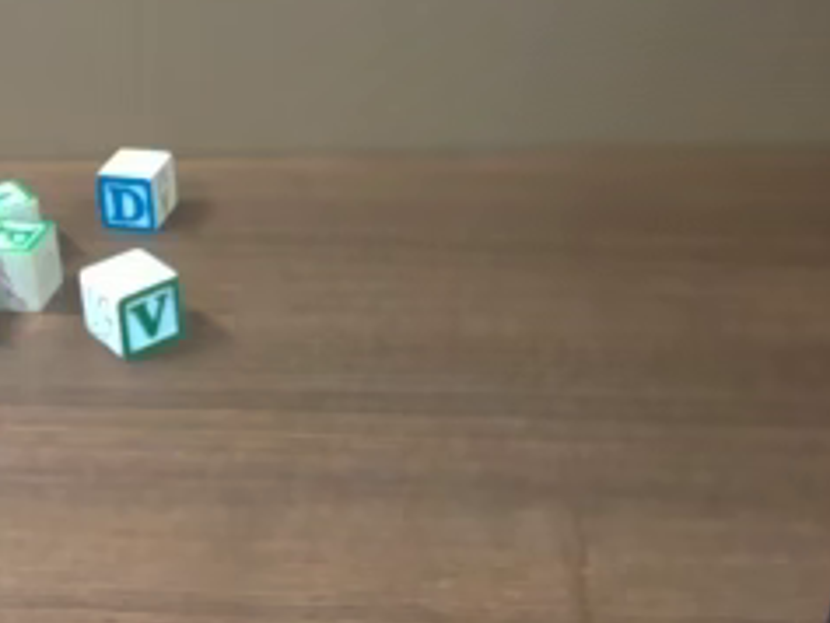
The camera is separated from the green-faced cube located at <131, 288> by 452 mm.
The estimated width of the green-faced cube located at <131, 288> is 40 mm.
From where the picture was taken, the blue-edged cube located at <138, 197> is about 549 mm away.
